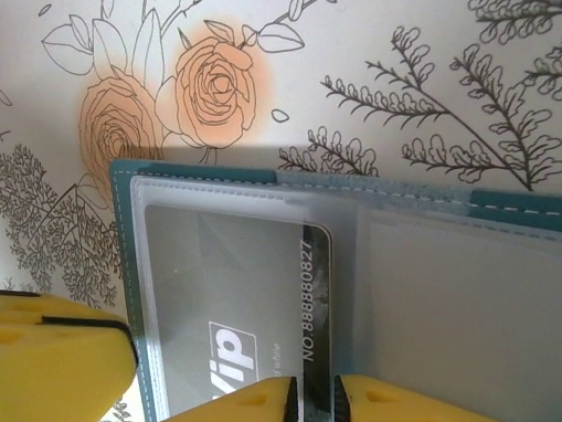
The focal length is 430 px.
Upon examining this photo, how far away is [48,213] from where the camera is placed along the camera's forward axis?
16.5 centimetres

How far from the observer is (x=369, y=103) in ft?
0.282

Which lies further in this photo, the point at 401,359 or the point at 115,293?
the point at 115,293

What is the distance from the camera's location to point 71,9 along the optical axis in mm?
132

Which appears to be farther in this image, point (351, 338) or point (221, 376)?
point (221, 376)

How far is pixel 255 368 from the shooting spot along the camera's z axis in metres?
0.103

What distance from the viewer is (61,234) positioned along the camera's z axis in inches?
6.41

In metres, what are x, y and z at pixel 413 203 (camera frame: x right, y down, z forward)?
(0.025, -0.001, 0.079)

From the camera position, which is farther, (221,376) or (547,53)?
(221,376)

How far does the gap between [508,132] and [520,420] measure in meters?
0.050

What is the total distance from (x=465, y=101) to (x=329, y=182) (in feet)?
0.102

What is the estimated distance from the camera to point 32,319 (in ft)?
0.375

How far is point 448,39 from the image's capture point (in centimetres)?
7.5

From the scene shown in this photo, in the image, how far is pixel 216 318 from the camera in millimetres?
108

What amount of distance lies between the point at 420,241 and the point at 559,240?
0.073ft

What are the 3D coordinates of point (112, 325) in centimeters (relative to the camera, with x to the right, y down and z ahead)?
(-4.6, 3.1, 11.8)

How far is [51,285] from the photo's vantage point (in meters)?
0.176

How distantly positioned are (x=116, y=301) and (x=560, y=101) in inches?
5.57

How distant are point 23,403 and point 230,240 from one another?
2.17 inches

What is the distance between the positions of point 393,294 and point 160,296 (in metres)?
0.068

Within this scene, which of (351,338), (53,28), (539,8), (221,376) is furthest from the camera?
(53,28)

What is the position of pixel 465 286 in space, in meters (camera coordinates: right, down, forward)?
(0.033, 0.013, 0.073)

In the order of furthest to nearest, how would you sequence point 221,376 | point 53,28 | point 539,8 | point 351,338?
point 53,28, point 221,376, point 351,338, point 539,8
